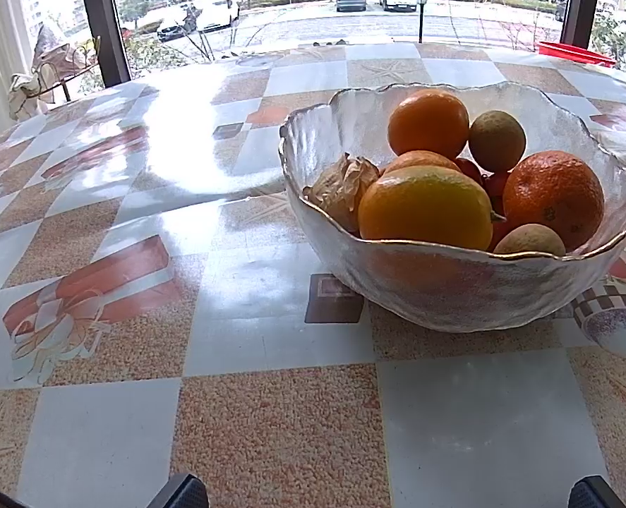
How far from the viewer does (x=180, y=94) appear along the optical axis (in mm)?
371

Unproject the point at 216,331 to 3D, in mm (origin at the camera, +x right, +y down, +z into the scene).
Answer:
(-35, 27, 154)

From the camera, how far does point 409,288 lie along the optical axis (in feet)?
0.386

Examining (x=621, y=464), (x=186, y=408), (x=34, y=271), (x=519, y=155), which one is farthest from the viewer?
(x=34, y=271)

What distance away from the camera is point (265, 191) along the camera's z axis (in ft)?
0.723

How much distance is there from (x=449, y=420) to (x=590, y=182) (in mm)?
96

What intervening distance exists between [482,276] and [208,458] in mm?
93

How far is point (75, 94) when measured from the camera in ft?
4.450

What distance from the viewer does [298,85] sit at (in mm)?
340

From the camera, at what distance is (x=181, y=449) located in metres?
0.120

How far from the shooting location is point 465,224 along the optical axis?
11.1 centimetres

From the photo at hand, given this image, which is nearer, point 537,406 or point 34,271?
point 537,406

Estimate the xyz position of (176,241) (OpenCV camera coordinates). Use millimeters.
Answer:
(-64, -8, 199)

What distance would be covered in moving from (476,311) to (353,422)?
4.9 cm

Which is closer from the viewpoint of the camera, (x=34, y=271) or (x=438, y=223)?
(x=438, y=223)

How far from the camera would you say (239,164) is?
247 mm

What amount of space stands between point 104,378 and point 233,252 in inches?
2.94

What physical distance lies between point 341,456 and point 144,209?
0.173 m

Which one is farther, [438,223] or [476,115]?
[476,115]

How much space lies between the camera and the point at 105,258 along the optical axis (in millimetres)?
200

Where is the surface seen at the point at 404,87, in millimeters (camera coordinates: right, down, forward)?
(38, -78, 186)

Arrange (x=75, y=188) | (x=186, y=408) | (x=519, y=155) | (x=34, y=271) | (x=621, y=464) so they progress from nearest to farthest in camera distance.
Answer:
(x=621, y=464) → (x=186, y=408) → (x=519, y=155) → (x=34, y=271) → (x=75, y=188)

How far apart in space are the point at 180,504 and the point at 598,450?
120 mm
